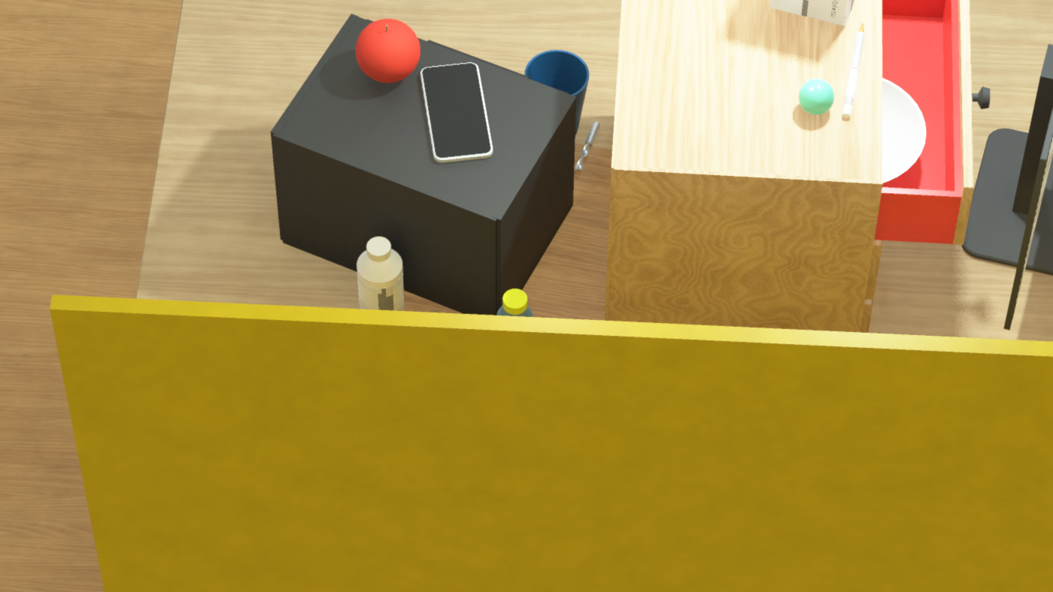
I want to know how far the bottle at 380,277 is from the camera.
[A] 209 centimeters
[B] 397 centimeters
Answer: [B] 397 centimeters
From this vantage point, how far off is the ball at 816,96?
[A] 215 centimeters
[B] 375 centimeters
Answer: [B] 375 centimeters
how far is the surface at 802,13 from the ball at 816,96 in real life
[A] 9 centimeters
[B] 16 centimeters
[C] 30 centimeters
Answer: [B] 16 centimeters
Tell me the distance from the viewpoint to the phone at 456,113.
[A] 686 centimeters
[B] 228 centimeters
[C] 396 centimeters
[D] 132 centimeters
Answer: [C] 396 centimeters
How far does the camera sit from the surface at 732,309?
[A] 985 centimeters
[B] 1557 centimeters
[C] 623 centimeters
[D] 394 centimeters
Answer: [D] 394 centimeters
Guess how far the surface at 802,13 is from the lens.
[A] 781 centimeters
[B] 192 centimeters
[C] 387 centimeters
[D] 95 centimeters
Answer: [C] 387 centimeters
Distance of the surface at 723,424 from the lens?
[A] 1923 centimeters
[B] 362 centimeters
[C] 632 centimeters
[D] 1102 centimeters
Answer: [B] 362 centimeters
